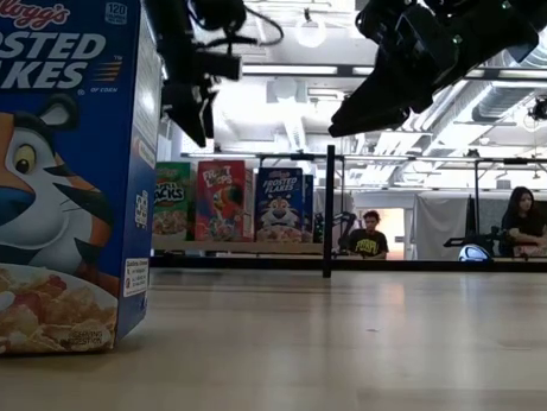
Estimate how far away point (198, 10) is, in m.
0.531
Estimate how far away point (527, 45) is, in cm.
37.6
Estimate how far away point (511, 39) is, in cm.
37.9
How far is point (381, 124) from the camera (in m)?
0.409
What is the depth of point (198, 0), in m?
0.529
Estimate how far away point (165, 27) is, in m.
0.508
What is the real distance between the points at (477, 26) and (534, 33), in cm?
5.9
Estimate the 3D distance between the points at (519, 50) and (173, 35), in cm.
42.8
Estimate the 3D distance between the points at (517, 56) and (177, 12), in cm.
42.0
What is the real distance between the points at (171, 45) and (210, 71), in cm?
5.8
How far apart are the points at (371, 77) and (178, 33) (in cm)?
32.5
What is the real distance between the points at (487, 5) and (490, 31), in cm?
2.5
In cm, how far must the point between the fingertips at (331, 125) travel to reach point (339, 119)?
2.6
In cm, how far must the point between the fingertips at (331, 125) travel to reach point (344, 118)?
2.9
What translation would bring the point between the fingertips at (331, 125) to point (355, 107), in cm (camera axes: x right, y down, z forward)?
2.1, -0.9, -2.9
